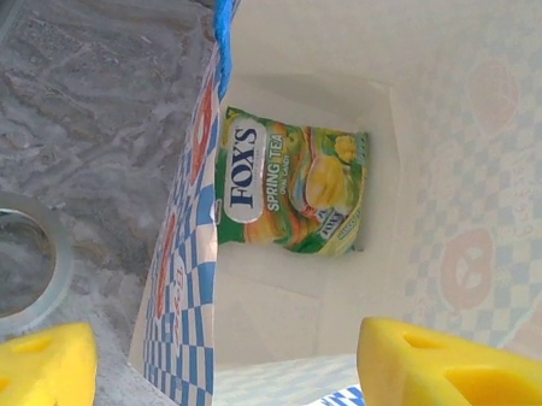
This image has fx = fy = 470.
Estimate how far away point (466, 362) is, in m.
0.070
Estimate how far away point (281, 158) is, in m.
0.422
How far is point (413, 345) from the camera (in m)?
0.077
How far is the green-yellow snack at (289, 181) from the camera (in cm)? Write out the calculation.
Real span ≈ 11.0 cm
Edge pixels: (281, 245), (297, 126)
Span in pixels = √((297 − 281)² + (245 − 126)²) = 120 px
Depth = focal length × real span ÷ span in pixels = 470 × 11.0 ÷ 120 = 43.1 cm
